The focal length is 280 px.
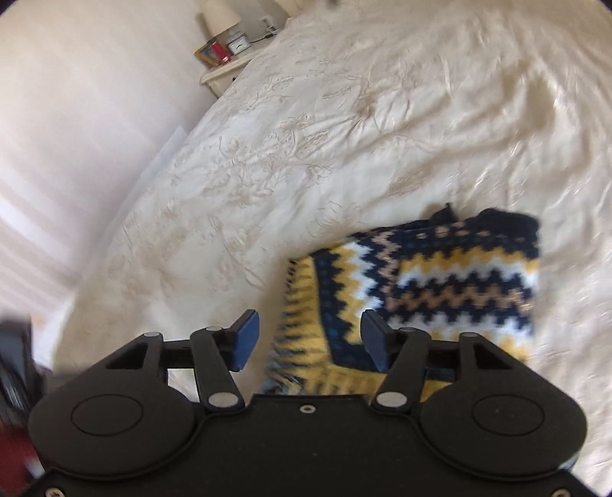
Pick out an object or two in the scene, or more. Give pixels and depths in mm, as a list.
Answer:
- patterned sweater (440, 283): 201 mm
- bed (344, 134): 387 mm

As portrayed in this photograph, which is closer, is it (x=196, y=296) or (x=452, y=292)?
(x=452, y=292)

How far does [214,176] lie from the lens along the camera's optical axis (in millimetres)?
471

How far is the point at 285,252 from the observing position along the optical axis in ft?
1.062

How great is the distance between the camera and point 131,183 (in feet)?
3.754

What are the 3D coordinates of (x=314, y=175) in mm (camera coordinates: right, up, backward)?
(7, 100, -365)

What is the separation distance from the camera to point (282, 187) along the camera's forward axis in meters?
0.383

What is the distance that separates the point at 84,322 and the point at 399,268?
1.815ft

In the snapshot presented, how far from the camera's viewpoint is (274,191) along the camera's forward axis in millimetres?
385

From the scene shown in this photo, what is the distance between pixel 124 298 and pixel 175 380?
196 mm

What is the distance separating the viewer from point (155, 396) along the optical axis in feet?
0.172

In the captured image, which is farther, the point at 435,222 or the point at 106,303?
the point at 106,303

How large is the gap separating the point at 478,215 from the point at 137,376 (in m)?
0.264

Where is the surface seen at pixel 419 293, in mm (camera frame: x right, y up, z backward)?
(85, -32, -207)

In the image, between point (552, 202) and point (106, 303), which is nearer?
point (552, 202)

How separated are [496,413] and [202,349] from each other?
0.271ft

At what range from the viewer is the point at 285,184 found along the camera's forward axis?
383mm

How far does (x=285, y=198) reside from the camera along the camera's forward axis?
1.209 feet
